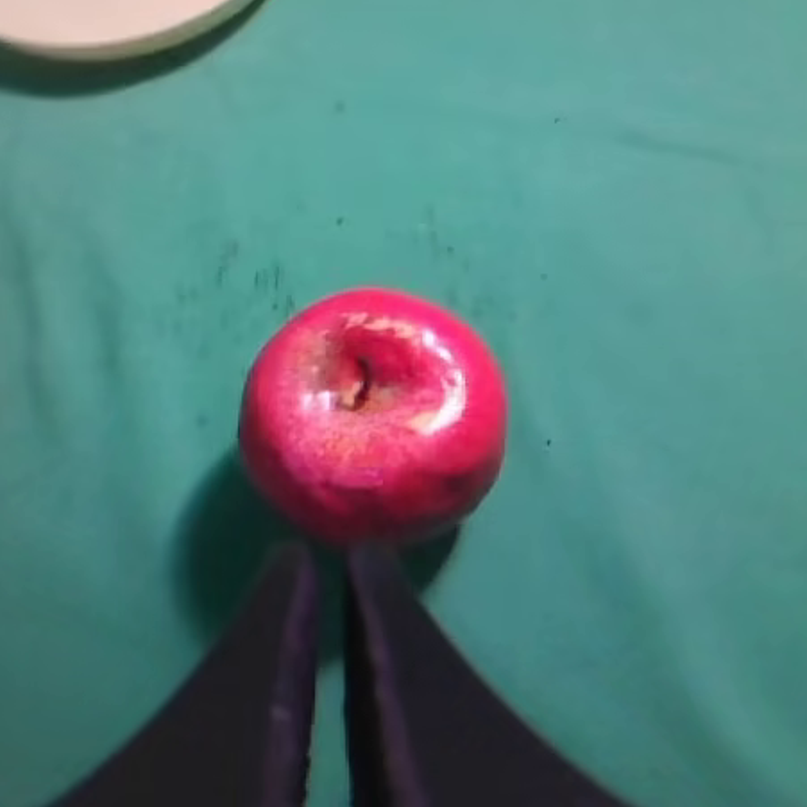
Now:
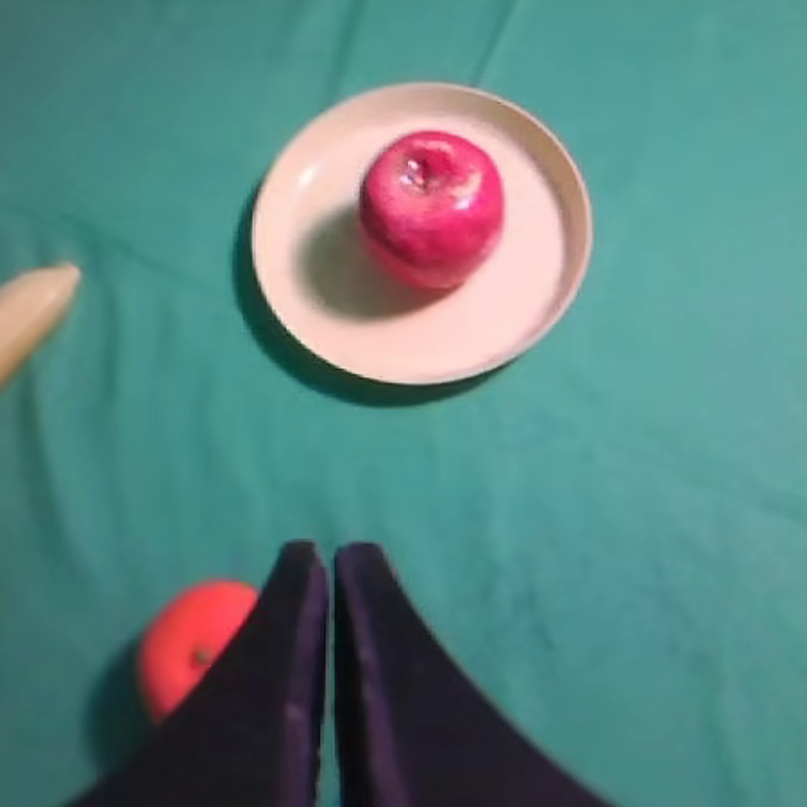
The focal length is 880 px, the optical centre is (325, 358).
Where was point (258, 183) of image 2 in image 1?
out of view
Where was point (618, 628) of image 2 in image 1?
hidden
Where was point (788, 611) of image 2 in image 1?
[595, 242]
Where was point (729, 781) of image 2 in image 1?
[539, 443]
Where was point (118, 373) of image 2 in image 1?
out of view
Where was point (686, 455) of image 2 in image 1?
[463, 95]
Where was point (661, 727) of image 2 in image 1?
hidden
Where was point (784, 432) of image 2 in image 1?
[576, 52]
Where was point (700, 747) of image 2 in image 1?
hidden
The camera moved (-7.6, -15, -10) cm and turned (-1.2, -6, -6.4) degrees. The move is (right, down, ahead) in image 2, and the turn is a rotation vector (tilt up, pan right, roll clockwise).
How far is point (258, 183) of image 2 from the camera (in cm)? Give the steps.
Match in image 1: out of view, so can't triangulate
Depth by eye ~ 54.0 cm
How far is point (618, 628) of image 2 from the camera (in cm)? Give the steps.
Match in image 1: hidden, so can't triangulate
Depth by eye ~ 41.4 cm
